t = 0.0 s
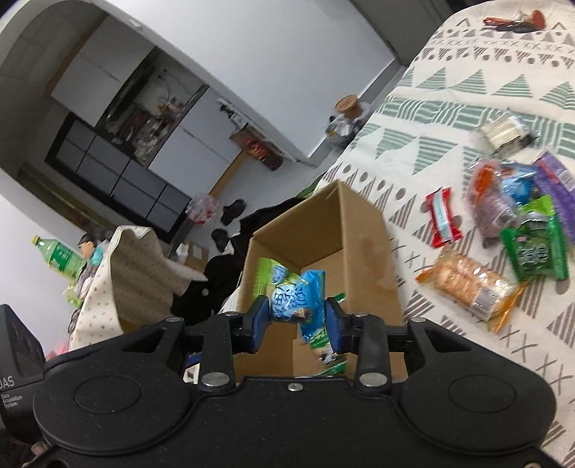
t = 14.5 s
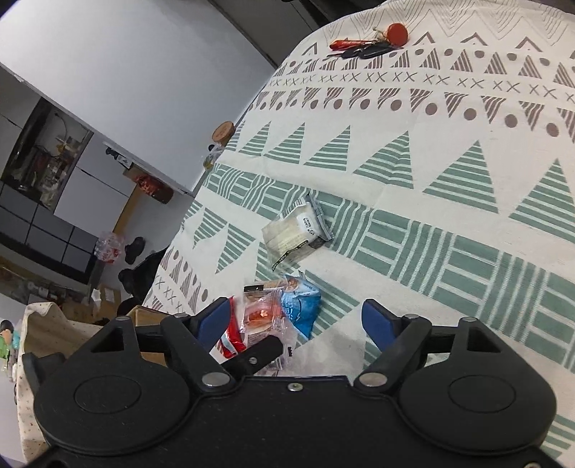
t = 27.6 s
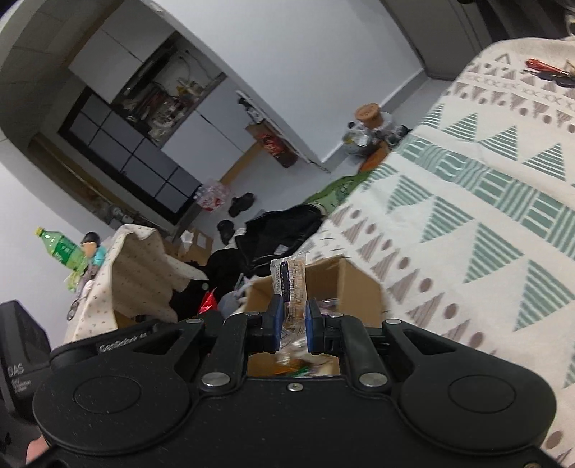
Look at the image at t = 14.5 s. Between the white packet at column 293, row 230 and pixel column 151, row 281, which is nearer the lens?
The white packet at column 293, row 230.
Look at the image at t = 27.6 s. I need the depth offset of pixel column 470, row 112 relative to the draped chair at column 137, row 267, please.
-20.9 inches.
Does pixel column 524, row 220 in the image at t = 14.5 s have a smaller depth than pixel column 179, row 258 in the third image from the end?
Yes.
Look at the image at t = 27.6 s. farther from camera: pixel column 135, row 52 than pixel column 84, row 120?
No.
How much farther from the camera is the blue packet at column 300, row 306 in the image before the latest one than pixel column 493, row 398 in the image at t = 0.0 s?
7.2 inches.
